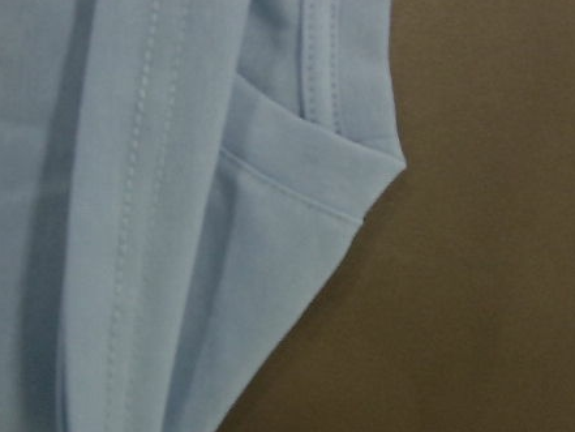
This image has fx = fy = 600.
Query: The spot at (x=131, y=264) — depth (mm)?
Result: 136 mm.
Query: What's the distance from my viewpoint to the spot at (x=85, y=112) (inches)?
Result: 5.3 in.
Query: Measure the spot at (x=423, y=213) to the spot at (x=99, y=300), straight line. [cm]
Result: 8.3 cm.
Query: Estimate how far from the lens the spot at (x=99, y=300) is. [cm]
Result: 13.5 cm.
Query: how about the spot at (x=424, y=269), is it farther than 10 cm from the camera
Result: Yep.
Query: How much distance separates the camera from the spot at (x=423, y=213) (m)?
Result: 0.159 m.
